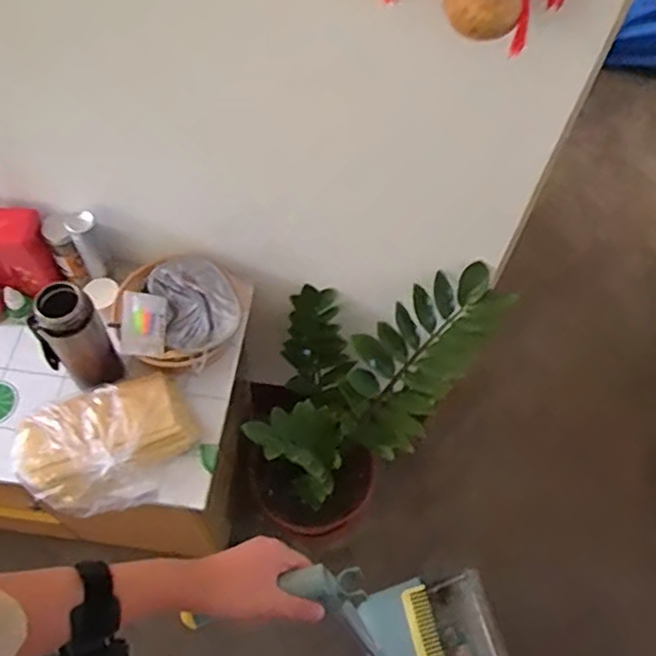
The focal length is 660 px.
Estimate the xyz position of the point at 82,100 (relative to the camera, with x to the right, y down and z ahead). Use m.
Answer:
(-0.373, -0.347, 1.001)

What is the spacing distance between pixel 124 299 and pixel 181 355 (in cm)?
13.5

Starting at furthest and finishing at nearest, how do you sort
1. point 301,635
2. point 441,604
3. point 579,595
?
point 579,595 → point 301,635 → point 441,604

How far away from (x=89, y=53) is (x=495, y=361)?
1264 millimetres

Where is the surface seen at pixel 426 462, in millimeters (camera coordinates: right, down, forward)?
(243, 332, 1625)

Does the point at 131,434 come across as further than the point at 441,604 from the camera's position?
No

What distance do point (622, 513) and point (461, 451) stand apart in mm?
418

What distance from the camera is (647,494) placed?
5.368 feet

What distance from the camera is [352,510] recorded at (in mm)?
1386

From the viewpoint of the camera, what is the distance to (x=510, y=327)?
75.21 inches

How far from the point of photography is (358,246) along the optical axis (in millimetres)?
1075

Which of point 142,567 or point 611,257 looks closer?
point 142,567

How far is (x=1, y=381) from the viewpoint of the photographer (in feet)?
3.421

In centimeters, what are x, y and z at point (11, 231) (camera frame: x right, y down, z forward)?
(-47.9, -14.6, 99.6)

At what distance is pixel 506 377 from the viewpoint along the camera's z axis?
5.863ft

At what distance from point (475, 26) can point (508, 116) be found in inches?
10.79

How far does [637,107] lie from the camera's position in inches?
87.25

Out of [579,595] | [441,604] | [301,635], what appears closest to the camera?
[441,604]

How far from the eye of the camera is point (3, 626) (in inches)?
17.49

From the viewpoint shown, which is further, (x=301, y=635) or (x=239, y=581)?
(x=301, y=635)

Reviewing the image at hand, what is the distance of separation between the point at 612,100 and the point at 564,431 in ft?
4.062

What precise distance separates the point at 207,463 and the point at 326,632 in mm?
662

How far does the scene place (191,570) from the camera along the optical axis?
0.553 m
